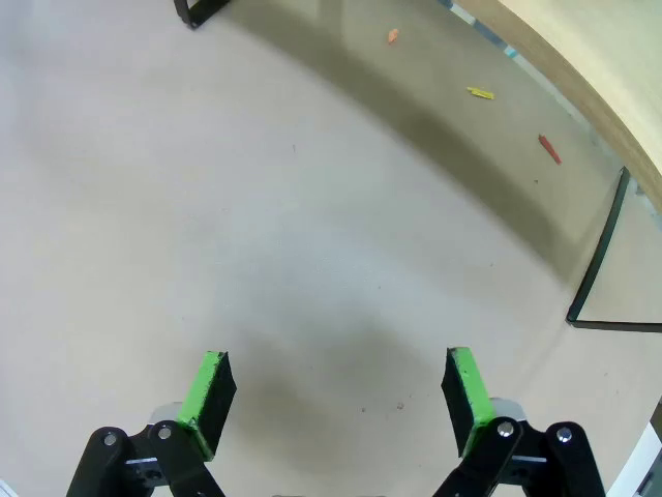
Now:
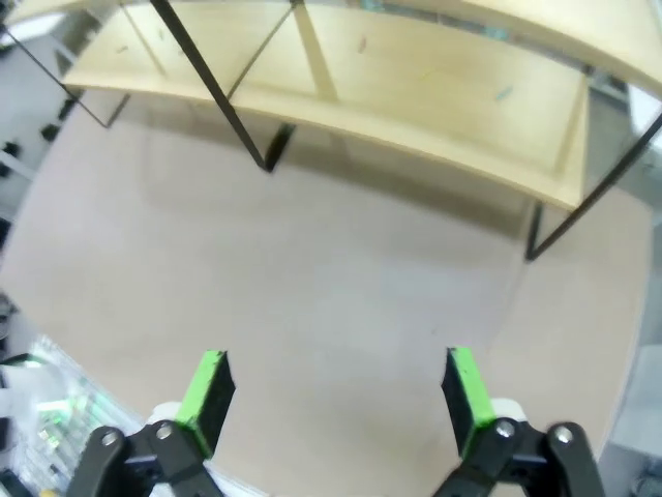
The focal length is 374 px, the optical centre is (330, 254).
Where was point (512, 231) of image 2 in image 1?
[563, 269]
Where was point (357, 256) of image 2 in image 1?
[301, 227]
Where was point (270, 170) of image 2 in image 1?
[197, 24]
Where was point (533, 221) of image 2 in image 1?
[589, 265]
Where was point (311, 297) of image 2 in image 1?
[192, 283]
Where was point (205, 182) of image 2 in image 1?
[87, 24]
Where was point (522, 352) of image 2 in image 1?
hidden
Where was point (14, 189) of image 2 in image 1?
out of view
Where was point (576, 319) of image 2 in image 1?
[591, 421]
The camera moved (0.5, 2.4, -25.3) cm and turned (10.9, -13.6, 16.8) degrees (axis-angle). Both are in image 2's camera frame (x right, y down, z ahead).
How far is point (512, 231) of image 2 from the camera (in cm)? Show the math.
Match in image 1: (563, 269)
Lens distortion: too large to triangulate
Depth by eye ≈ 46.9 cm
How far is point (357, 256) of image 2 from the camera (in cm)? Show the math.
Match in image 1: (301, 227)
Lens distortion: small
With the camera's turn undone = (301, 227) rotated by (-10.9, 13.6, -16.8) degrees = (393, 294)
Shift in y = 294 − 256 = 38 px
Pixels from centre = 294 − 254 = 40 px
Depth = (focal length × move down − pixels from centre × move ahead) ÷ shift = (374 × 2.4 − 40 × (-25.3)) ÷ 38 = (897.6 − (-1012)) ÷ 38 = 1909.6 ÷ 38 = 50.3 cm
